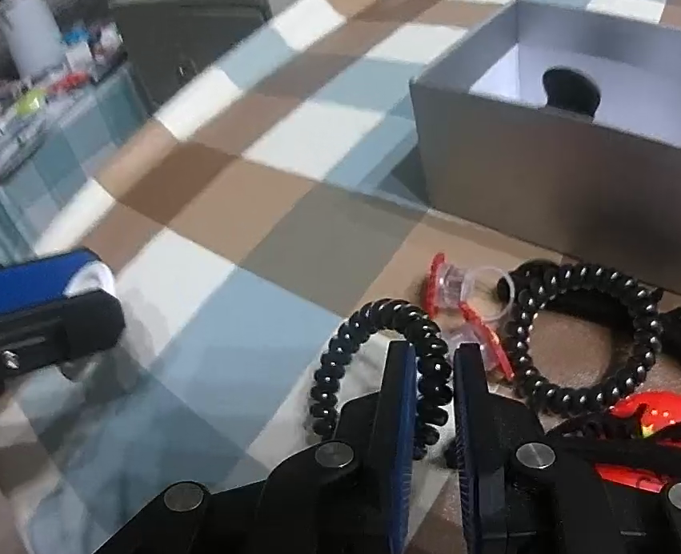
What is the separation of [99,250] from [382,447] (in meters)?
0.237

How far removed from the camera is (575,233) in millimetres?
167

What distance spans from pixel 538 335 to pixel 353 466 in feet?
0.350

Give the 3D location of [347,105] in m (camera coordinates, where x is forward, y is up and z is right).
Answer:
(0.294, 0.106, 0.002)

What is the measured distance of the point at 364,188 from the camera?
0.236 m

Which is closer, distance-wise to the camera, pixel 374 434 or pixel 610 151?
pixel 374 434

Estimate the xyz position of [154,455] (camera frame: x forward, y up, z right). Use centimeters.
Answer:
(17.2, -6.8, -7.3)

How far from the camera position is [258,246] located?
229 millimetres

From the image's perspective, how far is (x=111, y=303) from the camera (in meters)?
0.148

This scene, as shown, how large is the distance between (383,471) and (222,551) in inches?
1.23

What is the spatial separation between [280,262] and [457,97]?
105mm

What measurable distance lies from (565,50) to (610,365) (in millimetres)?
156

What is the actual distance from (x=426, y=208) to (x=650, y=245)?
0.330 ft

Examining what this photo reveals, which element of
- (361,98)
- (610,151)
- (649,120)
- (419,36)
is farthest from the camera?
(419,36)

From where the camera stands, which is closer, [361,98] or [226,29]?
[361,98]

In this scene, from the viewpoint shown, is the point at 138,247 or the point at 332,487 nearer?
the point at 332,487

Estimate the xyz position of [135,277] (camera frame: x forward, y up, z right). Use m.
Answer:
(0.239, -0.002, -0.106)

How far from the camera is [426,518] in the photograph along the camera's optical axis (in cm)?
13.4

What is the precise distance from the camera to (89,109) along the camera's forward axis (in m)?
0.712

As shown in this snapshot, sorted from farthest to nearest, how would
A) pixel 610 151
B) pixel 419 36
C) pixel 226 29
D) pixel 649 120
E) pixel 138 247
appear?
1. pixel 226 29
2. pixel 419 36
3. pixel 138 247
4. pixel 649 120
5. pixel 610 151

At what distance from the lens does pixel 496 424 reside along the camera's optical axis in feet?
0.291

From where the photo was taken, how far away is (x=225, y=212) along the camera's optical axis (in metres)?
0.253

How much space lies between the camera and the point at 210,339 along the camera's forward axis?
0.202m
